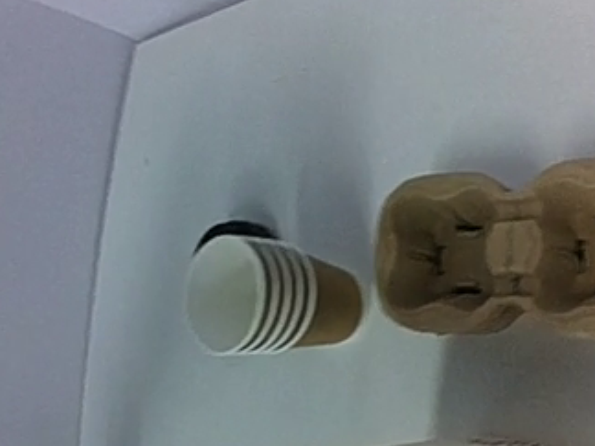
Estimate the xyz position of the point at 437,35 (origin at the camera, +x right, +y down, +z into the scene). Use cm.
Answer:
(12.5, -17.2, 55.0)

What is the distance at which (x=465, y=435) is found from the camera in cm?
45.3

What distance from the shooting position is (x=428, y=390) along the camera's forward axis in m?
0.48

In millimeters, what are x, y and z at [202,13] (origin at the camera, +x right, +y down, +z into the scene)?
(-128, -286, 825)

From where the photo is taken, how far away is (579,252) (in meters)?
0.38

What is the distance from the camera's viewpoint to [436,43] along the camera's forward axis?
0.55 metres

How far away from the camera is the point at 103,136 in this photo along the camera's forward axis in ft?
2.92

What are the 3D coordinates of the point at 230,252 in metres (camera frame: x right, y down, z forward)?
(-0.049, 0.021, 0.460)

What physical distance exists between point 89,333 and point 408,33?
23.43 inches

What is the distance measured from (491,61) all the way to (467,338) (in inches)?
9.16

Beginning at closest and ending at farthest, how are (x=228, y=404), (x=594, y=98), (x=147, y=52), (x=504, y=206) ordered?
(x=504, y=206)
(x=594, y=98)
(x=228, y=404)
(x=147, y=52)

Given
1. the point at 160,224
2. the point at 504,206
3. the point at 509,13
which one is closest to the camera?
the point at 504,206

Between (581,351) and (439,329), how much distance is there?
0.11 m

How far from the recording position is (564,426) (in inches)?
15.85

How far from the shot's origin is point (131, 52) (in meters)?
0.93

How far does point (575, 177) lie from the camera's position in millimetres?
350

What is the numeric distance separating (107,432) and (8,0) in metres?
0.61

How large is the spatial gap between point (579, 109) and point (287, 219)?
0.30 m

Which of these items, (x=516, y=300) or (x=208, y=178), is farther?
(x=208, y=178)

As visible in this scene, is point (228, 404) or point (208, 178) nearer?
point (228, 404)

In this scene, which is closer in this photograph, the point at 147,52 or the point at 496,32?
the point at 496,32

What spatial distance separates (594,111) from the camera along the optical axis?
1.431 feet

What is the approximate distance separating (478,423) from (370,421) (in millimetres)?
103
